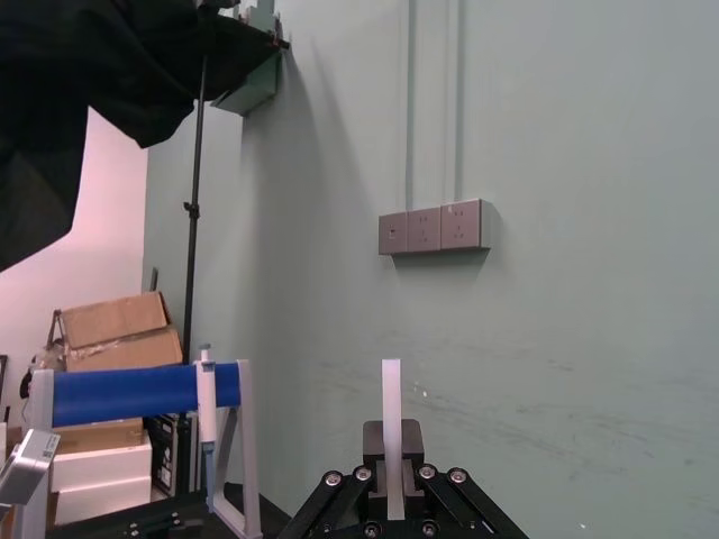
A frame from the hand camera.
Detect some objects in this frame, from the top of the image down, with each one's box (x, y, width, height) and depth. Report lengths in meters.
black cloth: [0, 0, 276, 271]; 1.061 m
power outlet box: [440, 199, 50, 51]; 0.800 m
power outlet box: [407, 208, 33, 45]; 0.873 m
power outlet box: [379, 212, 29, 43]; 0.938 m
cardboard box: [51, 292, 131, 80]; 1.717 m
blue and white rack: [13, 360, 249, 179]; 0.561 m
cardboard box: [55, 419, 89, 36]; 1.631 m
silver device: [0, 429, 60, 92]; 0.337 m
white box: [51, 435, 101, 57]; 1.505 m
white box: [55, 476, 96, 50]; 1.475 m

